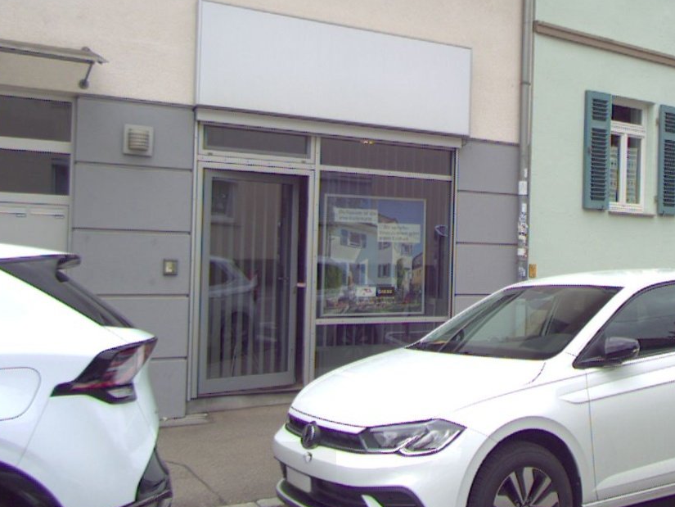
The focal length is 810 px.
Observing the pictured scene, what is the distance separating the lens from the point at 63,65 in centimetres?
704

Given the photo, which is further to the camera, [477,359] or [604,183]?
[604,183]

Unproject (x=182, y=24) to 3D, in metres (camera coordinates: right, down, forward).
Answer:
(-1.40, -2.00, 7.48)

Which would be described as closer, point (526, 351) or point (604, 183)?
point (526, 351)

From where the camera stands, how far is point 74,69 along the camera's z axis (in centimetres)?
709

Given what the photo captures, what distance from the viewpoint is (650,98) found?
33.7ft

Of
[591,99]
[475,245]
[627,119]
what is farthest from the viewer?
[627,119]

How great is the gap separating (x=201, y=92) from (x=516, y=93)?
364 cm

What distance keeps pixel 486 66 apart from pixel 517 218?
1678 mm

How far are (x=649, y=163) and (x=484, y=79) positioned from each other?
2.91m

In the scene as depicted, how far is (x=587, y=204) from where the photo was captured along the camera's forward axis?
973 centimetres

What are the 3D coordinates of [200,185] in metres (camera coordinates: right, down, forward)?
(-1.25, -0.61, 7.61)

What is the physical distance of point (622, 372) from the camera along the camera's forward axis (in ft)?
13.9

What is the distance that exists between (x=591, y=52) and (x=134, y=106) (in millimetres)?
5614

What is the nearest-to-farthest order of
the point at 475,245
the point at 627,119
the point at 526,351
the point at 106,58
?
the point at 526,351
the point at 106,58
the point at 475,245
the point at 627,119

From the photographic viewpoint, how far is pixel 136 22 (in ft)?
23.9

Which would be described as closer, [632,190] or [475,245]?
[475,245]

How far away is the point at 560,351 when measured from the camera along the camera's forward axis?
415 centimetres

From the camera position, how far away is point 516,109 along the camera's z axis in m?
8.95

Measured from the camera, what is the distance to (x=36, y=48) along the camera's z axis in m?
6.55

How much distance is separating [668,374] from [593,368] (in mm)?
527

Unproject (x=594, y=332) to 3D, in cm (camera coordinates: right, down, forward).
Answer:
(144, 42, 439)

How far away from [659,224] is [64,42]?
755cm
